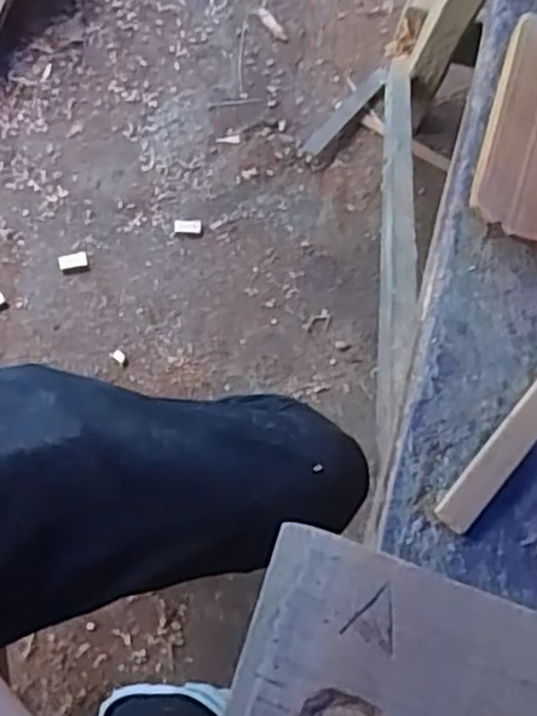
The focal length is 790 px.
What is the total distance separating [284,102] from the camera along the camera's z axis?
1243 millimetres

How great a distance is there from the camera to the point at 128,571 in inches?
20.59

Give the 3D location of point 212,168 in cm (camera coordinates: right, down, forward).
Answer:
(-9.0, -29.4, 120.0)

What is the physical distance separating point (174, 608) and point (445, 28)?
81.5 cm

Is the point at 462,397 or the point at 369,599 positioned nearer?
the point at 369,599

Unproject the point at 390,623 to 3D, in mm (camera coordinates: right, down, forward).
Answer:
(55, 121, 379)

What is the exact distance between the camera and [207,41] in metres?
1.26

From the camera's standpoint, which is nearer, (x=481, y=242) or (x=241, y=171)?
(x=481, y=242)

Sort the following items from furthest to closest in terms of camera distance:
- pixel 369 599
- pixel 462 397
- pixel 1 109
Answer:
pixel 1 109
pixel 462 397
pixel 369 599

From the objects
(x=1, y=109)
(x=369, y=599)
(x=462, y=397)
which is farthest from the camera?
(x=1, y=109)

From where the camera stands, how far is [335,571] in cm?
38.4

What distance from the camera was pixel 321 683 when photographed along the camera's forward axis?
1.211 ft

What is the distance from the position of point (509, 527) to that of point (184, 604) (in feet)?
2.27

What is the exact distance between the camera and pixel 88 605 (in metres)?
0.52

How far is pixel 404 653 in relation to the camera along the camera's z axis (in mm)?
375

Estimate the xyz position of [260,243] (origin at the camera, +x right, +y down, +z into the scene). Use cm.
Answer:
(-1.5, -17.5, 118.5)

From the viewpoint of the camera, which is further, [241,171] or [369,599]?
[241,171]

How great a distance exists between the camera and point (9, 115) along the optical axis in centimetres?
119.2

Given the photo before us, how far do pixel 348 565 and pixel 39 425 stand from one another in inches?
8.70

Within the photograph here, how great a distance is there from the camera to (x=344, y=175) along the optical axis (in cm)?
121.8

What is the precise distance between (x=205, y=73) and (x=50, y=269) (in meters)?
0.41

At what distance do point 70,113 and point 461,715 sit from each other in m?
1.07

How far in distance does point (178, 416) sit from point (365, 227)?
72.3 centimetres
